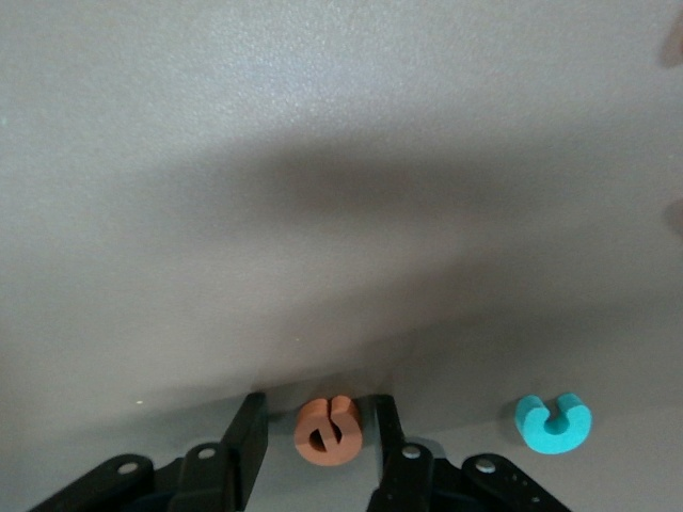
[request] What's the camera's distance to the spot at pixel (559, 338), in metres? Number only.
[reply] 0.145
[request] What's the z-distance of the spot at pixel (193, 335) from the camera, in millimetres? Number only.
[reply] 146
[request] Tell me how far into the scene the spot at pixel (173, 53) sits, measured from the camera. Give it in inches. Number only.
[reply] 4.7
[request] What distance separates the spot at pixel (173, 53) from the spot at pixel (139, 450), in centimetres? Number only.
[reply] 14.5
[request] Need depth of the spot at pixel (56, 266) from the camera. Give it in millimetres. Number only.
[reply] 139
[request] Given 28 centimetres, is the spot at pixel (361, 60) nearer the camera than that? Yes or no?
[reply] yes
